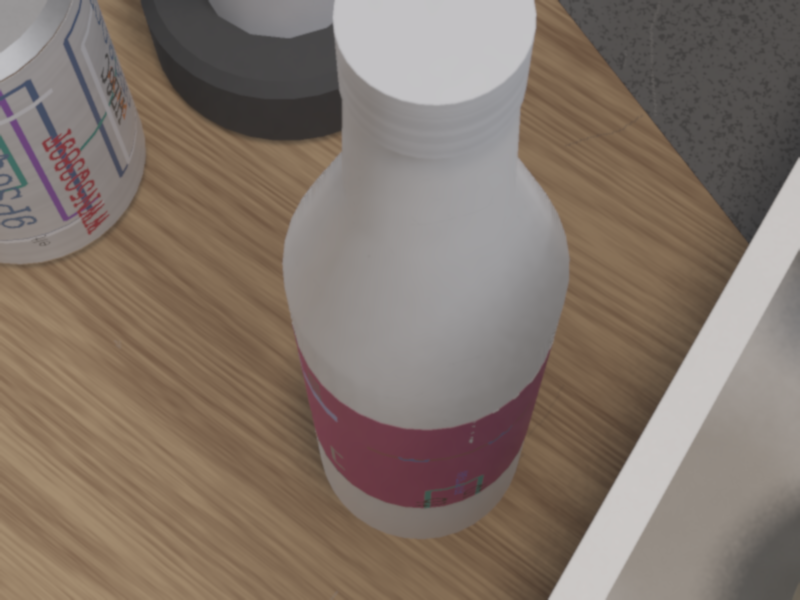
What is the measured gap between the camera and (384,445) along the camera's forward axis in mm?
323

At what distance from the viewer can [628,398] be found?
42.9 centimetres

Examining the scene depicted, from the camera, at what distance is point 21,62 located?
349 millimetres

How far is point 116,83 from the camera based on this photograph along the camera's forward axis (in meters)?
0.408

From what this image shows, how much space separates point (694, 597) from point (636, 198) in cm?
12.8

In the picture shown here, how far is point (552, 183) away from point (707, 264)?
0.182ft

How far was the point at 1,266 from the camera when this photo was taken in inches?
17.52

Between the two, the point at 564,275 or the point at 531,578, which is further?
the point at 531,578

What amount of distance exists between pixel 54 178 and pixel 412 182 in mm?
199

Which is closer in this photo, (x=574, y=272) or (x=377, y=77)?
(x=377, y=77)

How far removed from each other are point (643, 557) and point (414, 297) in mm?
177

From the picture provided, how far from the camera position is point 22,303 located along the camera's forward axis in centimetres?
44.1

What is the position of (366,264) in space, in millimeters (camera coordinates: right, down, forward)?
(-6, -7, 260)

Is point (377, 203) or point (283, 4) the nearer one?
point (377, 203)

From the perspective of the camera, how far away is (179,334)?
1.432 ft

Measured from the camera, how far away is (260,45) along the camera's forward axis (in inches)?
17.07

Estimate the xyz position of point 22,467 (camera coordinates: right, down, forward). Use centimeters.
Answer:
(-11.3, 5.0, 42.1)
